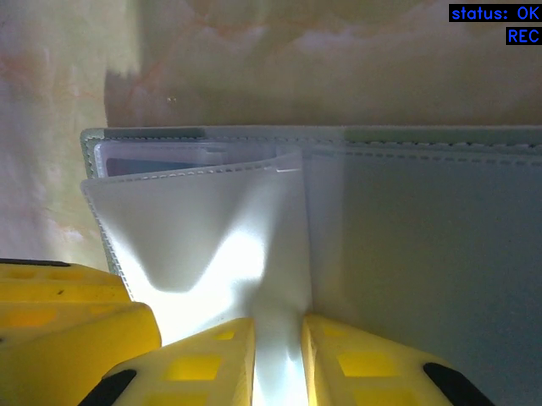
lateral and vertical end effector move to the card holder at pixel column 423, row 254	right: 3 cm / up: 3 cm
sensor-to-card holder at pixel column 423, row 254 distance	7 cm
